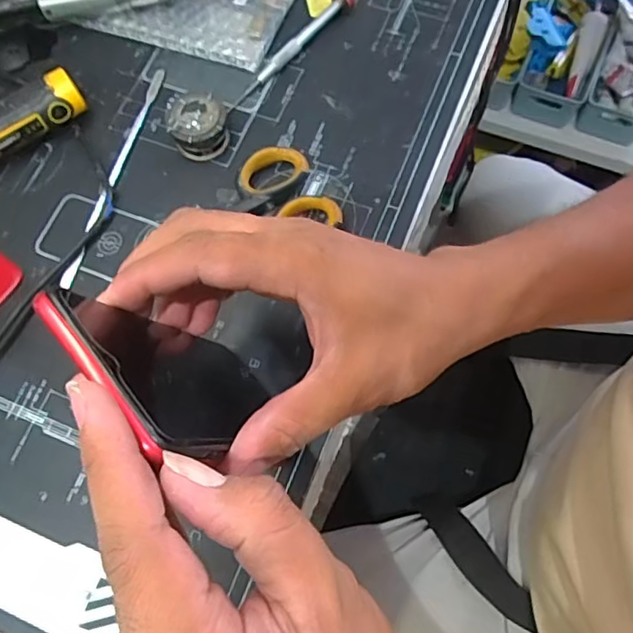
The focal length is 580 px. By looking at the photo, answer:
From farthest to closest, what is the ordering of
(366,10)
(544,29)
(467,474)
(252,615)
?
(544,29)
(467,474)
(366,10)
(252,615)

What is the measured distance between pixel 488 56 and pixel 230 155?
195 millimetres

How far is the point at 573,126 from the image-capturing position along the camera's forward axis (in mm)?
929

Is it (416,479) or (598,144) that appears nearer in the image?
(416,479)

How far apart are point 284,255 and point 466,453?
44.2cm

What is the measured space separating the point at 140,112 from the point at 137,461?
30.6 centimetres

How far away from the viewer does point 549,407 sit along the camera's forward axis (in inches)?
20.56

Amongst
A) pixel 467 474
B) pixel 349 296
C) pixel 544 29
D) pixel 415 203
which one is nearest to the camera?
pixel 349 296

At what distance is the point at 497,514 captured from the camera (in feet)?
1.66

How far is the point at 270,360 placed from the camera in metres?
0.33

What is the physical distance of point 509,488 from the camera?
532mm

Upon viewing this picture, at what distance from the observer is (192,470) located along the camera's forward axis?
0.551 ft

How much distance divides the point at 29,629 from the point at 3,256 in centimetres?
21.5

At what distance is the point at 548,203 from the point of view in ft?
2.09

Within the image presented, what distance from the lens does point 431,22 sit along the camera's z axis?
418mm

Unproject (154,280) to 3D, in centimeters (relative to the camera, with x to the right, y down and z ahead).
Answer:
(-6.3, -1.4, 22.4)

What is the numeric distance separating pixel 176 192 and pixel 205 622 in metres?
0.28

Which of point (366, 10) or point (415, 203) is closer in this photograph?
point (415, 203)

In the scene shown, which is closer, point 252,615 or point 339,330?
point 252,615

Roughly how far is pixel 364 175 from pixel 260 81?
0.10 metres

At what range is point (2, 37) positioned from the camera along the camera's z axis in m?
0.41

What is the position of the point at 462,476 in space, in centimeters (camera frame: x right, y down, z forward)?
(14.7, 16.1, 58.5)

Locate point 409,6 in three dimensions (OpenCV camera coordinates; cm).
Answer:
(6.7, -22.3, 42.2)
